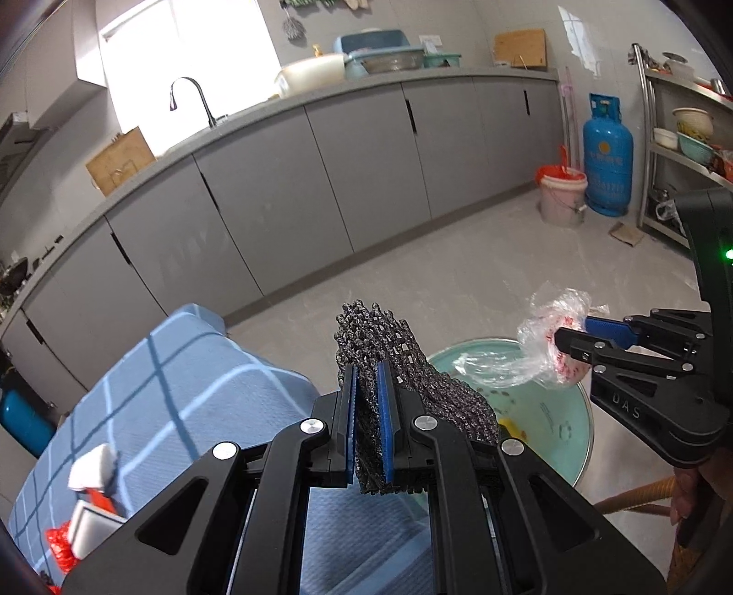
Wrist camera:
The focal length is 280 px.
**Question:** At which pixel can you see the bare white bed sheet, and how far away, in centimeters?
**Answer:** I'd need a view that shows the bare white bed sheet, and this one doesn't.

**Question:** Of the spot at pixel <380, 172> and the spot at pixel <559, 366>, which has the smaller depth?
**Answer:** The spot at pixel <559, 366>, it seems.

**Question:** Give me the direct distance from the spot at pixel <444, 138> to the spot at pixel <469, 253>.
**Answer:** Around 52.1 centimetres.

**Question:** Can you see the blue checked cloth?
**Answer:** Yes.

